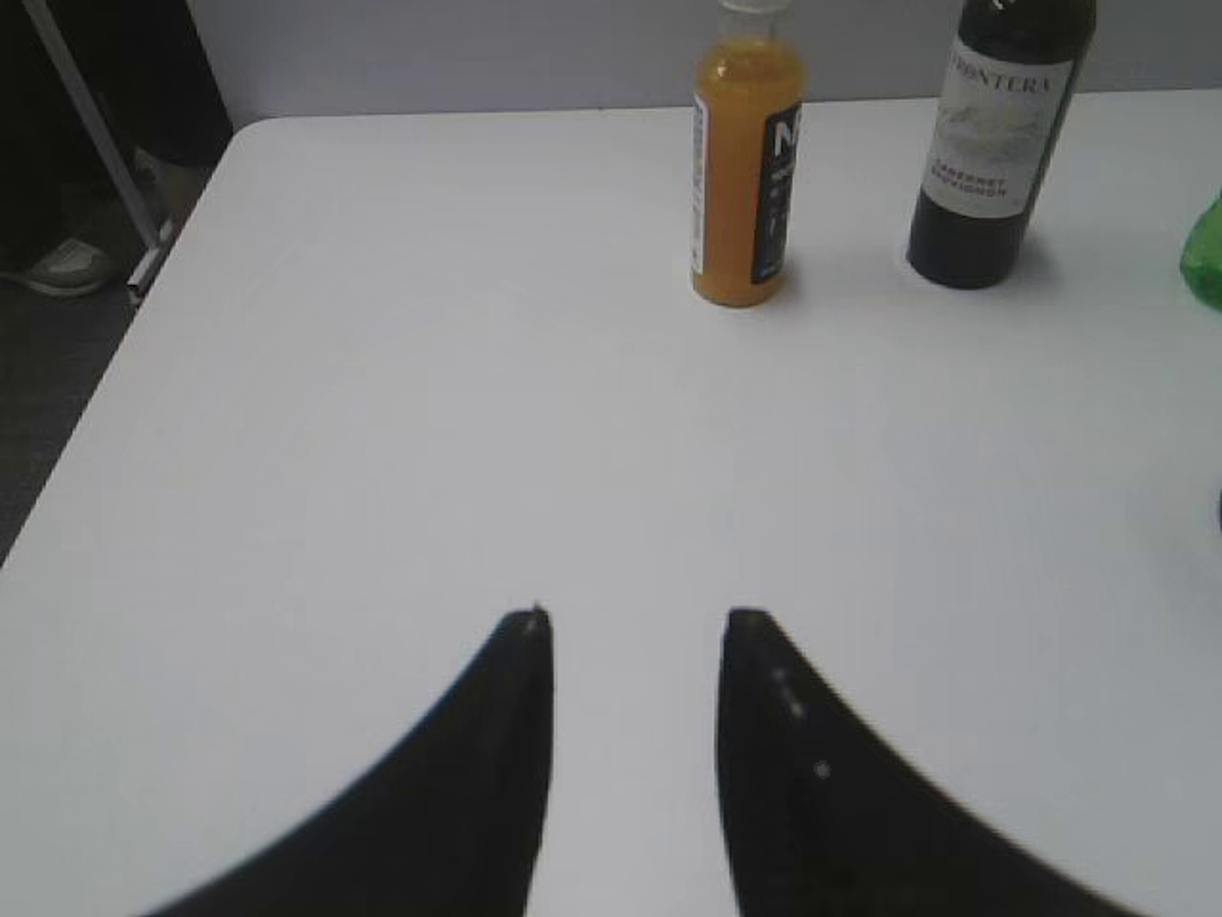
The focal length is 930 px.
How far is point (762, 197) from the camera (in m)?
0.46
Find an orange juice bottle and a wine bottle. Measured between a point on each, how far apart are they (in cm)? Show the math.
Orange juice bottle: at (745, 155), depth ≈ 44.5 cm
Wine bottle: at (997, 144), depth ≈ 44.7 cm
Offset in the image plane ≈ 11.9 cm
Depth offset = 44.7 - 44.5 = 0.2 cm
Distance = sqrt(offset in the image plane^2 + depth offset^2) = sqrt(11.9^2 + 0.2^2) = 11.9 cm
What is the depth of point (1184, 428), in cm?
44.2
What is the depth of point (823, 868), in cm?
6.8
